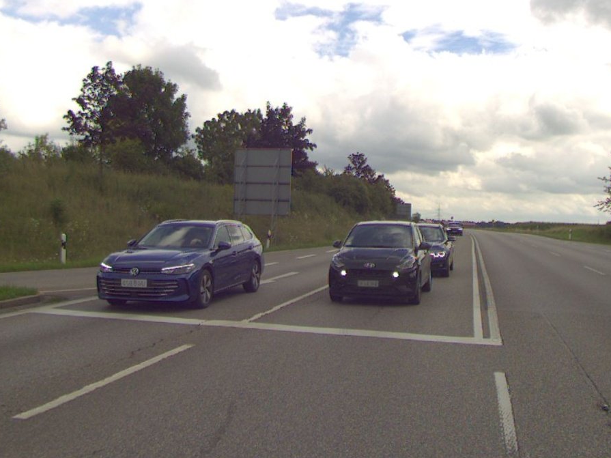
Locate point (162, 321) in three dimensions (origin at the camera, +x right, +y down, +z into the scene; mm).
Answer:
(-2014, 1254, 9443)

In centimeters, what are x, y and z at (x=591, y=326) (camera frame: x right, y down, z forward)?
(398, 130, 956)

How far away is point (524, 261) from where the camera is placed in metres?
23.2

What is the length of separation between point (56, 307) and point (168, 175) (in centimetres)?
3190

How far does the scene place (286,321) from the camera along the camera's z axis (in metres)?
9.50

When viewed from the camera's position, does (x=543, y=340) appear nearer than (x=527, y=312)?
Yes

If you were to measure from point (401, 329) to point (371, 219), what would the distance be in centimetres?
6797

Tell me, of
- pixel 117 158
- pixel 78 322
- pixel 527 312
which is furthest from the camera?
pixel 117 158

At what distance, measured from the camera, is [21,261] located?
66.9 ft

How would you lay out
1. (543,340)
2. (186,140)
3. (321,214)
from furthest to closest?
(321,214) > (186,140) > (543,340)

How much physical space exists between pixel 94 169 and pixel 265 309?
26.4 metres

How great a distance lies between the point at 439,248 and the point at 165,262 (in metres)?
9.72

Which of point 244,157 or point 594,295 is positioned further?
point 244,157

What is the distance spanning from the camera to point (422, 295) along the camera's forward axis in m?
12.8

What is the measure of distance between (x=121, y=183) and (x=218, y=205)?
26.5 feet

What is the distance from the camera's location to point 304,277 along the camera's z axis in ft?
52.9

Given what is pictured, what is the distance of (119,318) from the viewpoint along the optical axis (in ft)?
32.3

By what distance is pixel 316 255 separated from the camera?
2466cm

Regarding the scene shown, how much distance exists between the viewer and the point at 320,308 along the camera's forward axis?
435 inches

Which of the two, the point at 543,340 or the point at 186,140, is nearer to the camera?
the point at 543,340

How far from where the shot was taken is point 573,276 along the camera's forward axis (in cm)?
1776

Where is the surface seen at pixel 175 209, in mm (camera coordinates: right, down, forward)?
(-6641, -938, 34089)

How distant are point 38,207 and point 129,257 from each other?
18486 millimetres
